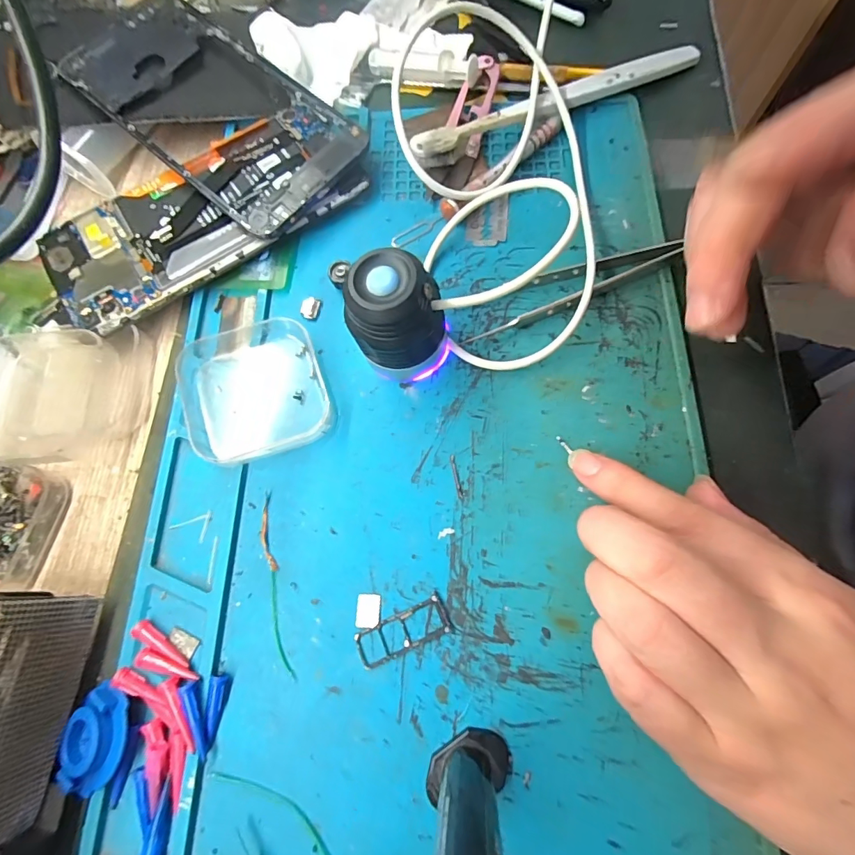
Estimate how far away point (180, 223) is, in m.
0.23
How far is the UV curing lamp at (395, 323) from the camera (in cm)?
19.0
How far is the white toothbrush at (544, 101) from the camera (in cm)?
24.7
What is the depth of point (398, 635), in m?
0.17
